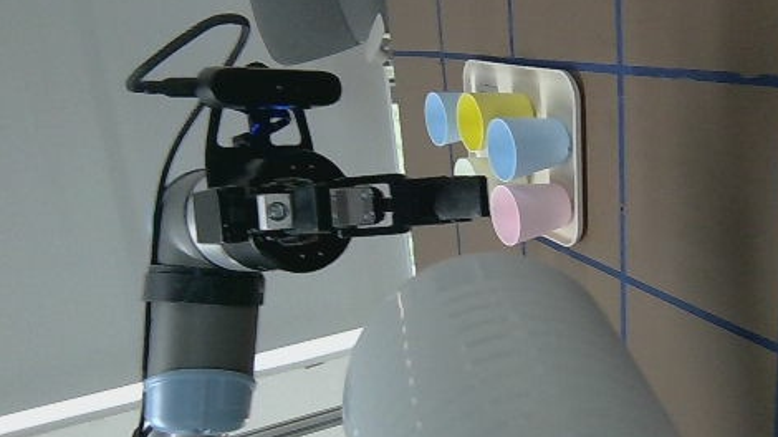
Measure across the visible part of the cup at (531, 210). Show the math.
Physical size: about 6.6 cm
Edge pixels: (531, 184), (531, 237)
Size in the image = 237 - 184 = 53 px
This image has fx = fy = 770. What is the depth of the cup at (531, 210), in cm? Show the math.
Distance from the camera = focal length * physical size / size in the image = 770 * 6.6 / 53 = 95.9 cm
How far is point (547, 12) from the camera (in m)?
0.94
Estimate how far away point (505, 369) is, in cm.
13.4
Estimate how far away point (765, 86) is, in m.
0.65
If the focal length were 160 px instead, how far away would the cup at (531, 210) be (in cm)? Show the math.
Distance from the camera = focal length * physical size / size in the image = 160 * 6.6 / 53 = 19.9 cm
